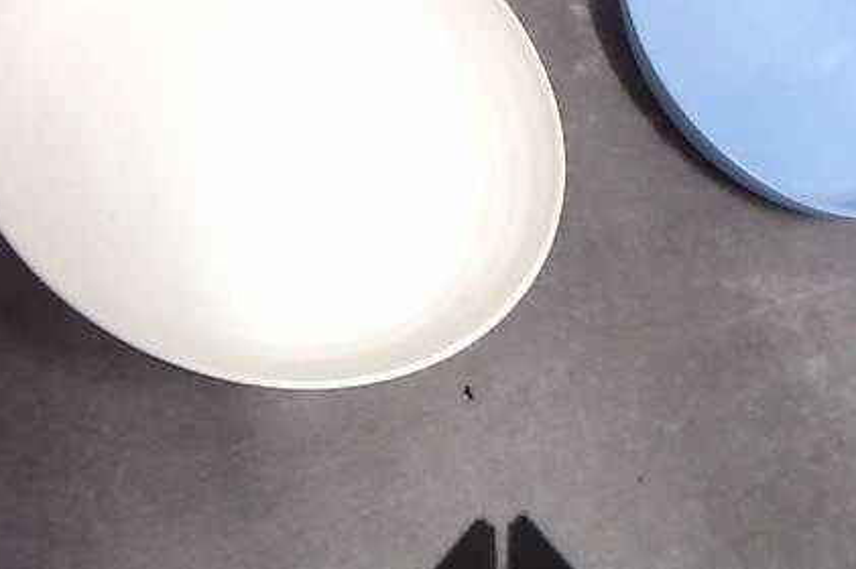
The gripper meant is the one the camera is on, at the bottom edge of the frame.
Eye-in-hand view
Q1. tcp to the matte off-white round plate at pixel [259, 120] along the approach axis, how far
Give it in inches. Number only.
A1. 9.1

Q2. Forward distance along the gripper's axis, fingertips to the blue plate at pixel [798, 43] in inches? Number only.
A2. 14.8

Q3. Which way is the blue plate at pixel [798, 43] from the fingertips, left or right, and how far in inches? Number only. Positive means right.
A3. +5.7

